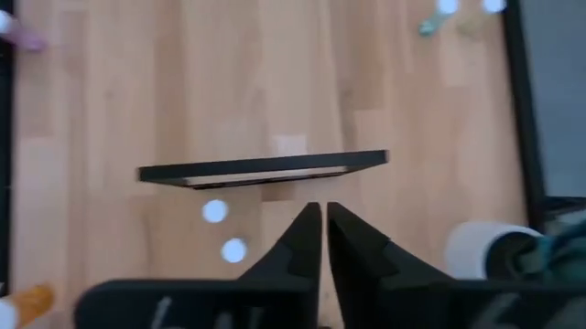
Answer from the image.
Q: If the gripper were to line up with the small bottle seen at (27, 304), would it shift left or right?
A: left
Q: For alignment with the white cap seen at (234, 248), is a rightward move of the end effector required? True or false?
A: false
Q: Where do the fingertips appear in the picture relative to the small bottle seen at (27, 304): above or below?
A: above
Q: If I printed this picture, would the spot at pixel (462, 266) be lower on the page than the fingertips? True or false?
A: true
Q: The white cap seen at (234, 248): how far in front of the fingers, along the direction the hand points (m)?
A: roughly 0.189 meters
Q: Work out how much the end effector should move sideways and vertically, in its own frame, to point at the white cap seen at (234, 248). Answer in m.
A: 0.077 meters left, 0.156 meters down
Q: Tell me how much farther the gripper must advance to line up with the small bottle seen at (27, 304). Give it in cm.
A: roughly 17.0 centimeters
